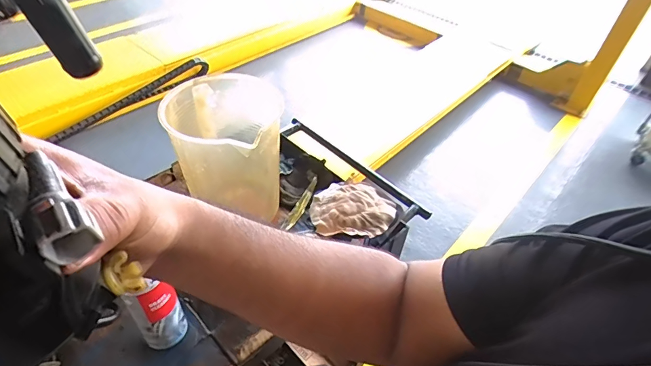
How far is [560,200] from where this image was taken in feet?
8.099

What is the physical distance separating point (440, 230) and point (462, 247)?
0.920ft

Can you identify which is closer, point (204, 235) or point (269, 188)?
point (204, 235)

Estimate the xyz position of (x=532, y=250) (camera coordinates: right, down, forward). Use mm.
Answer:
(148, 48, 285)

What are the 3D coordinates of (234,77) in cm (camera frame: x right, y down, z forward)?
(-16.3, -18.9, 71.6)

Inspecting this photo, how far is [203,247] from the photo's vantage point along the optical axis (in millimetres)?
259

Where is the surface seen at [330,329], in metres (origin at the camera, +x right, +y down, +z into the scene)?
(0.004, 0.115, 0.314)

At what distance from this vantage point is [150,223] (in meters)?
0.200

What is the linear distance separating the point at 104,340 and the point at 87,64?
0.630 m

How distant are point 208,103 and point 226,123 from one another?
0.053 m

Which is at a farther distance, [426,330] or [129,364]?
[129,364]

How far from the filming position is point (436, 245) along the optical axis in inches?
75.37

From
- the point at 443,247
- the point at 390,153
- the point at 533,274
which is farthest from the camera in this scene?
the point at 390,153

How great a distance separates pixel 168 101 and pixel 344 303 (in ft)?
1.660

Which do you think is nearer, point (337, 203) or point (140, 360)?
point (140, 360)

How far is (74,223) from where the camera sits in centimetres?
12.3

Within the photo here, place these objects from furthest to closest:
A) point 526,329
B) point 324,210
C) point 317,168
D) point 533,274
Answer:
point 317,168 → point 324,210 → point 533,274 → point 526,329

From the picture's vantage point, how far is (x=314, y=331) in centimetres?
31.3

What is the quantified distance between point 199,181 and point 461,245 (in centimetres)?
179.8

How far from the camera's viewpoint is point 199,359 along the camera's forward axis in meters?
0.610

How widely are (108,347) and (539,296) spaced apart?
62.3cm

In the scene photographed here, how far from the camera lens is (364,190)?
0.787m

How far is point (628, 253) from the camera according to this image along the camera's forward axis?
0.695ft
